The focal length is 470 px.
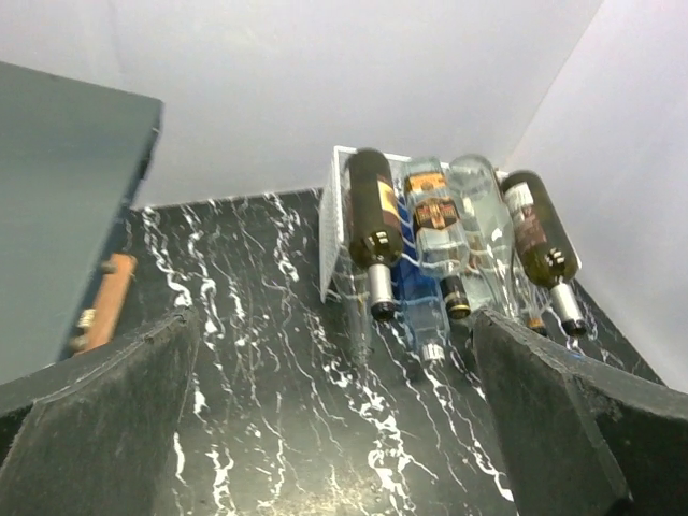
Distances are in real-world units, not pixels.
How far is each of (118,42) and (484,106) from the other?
2.145 feet

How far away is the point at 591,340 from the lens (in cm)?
79.6

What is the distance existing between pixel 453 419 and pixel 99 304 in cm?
50.7

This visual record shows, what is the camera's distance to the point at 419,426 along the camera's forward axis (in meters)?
0.624

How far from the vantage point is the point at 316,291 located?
0.733 meters

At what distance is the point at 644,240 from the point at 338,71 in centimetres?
59.2

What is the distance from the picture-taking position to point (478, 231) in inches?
26.56

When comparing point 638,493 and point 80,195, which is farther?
point 80,195

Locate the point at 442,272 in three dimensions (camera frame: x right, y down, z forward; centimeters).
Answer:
(13.0, 1.9, 61.8)

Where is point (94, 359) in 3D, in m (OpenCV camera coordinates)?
(-0.052, 0.021, 0.096)

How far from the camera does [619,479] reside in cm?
7.4

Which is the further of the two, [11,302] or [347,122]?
[347,122]

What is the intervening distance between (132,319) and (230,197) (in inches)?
11.40

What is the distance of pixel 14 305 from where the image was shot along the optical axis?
0.287m

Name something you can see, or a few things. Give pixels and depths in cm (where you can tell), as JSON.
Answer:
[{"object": "dark bottle", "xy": [371, 214], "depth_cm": 61.4}, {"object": "rack", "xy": [331, 231]}]

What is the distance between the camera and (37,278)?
30.4 cm

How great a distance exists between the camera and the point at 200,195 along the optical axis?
2.620 feet

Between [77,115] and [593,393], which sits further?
[77,115]
